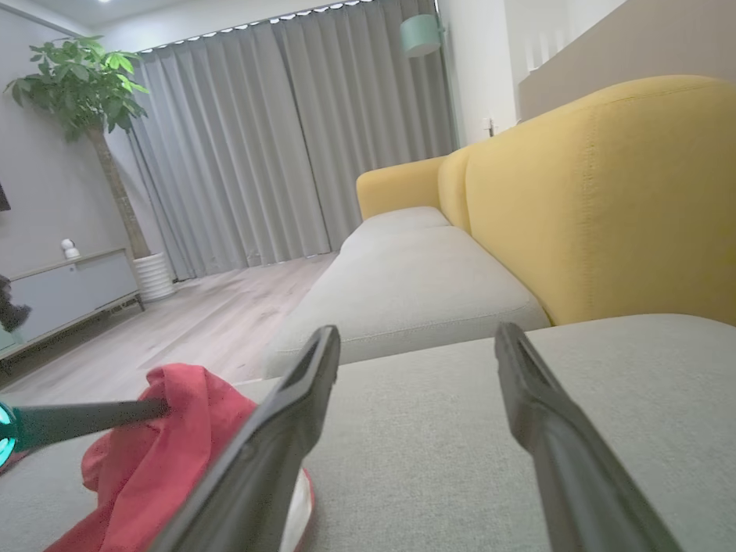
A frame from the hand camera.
Is pixel (389, 158) or the red garment @ (169, 455) the nearer one? The red garment @ (169, 455)
please estimate depth for pixel (698, 303) Approx. 22.3 inches
Using depth, how far is pixel (723, 289) from the red garment @ (169, 455)? Approx. 30.8 inches
is pixel (723, 289) closer than 15 inches to the camera
(Y/N) N
